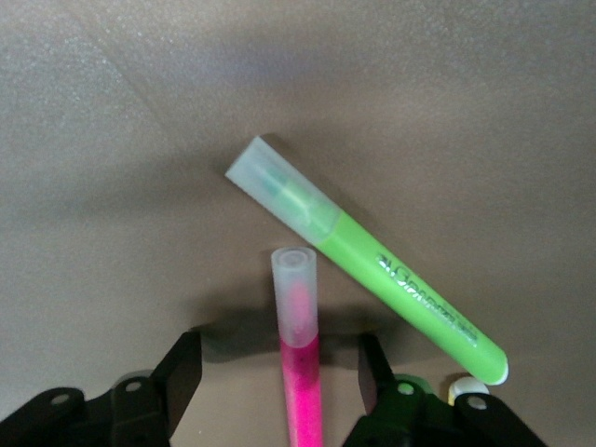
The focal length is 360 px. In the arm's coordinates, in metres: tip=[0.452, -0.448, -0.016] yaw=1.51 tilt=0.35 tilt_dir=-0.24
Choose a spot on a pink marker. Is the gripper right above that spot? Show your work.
Pink marker: pixel (294, 264)
Where the gripper would land: (278, 363)
Error right in the image ~ 0.010 m
Error up in the image ~ 0.062 m
Image right, in the arm's axes = (cos(yaw), sin(yaw)) = (cos(1.51), sin(1.51)) = (0.061, 0.998)
Image up, in the arm's axes = (-sin(yaw), cos(yaw)) = (-0.998, 0.061)
Move = error right * image right + error up * image up = 0.010 * (0.061, 0.998) + 0.062 * (-0.998, 0.061) = (-0.061, 0.014) m
Target = tip + move = (0.452, -0.448) + (-0.061, 0.014) = (0.391, -0.434) m
Distance to move = sqrt((-0.061)**2 + 0.014**2) = 0.063 m
Lined up (within 0.02 m)? 0.063 >= 0.02, so no
